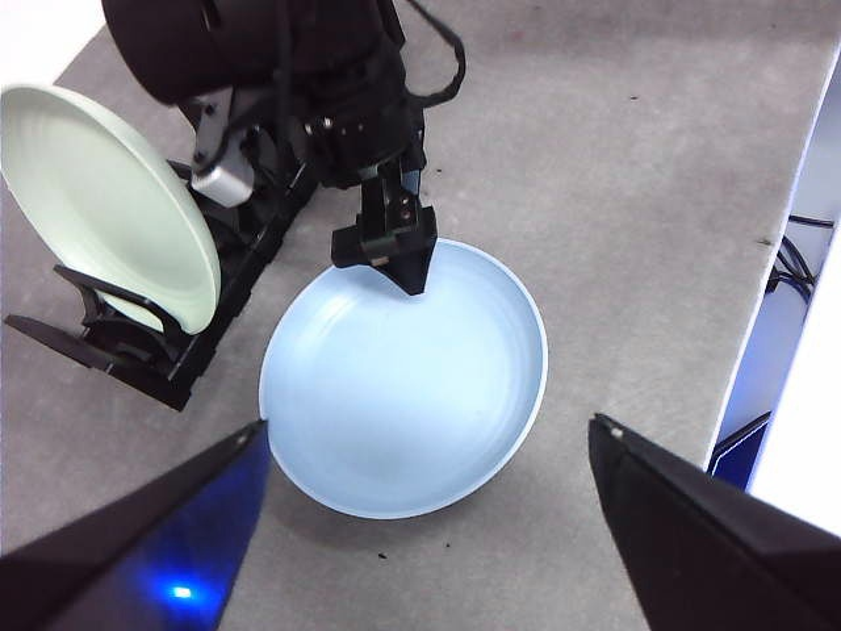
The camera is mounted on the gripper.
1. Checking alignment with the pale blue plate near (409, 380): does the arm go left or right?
left
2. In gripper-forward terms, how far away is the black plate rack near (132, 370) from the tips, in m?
0.256 meters
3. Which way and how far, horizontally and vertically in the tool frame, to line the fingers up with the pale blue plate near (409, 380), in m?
left 0.015 meters, down 0.115 meters
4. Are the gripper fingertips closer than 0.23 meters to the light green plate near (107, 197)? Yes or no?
no
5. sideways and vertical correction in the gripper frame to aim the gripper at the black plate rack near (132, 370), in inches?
left 8.0 inches, down 4.2 inches
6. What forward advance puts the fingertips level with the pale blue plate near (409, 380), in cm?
25.6 centimeters
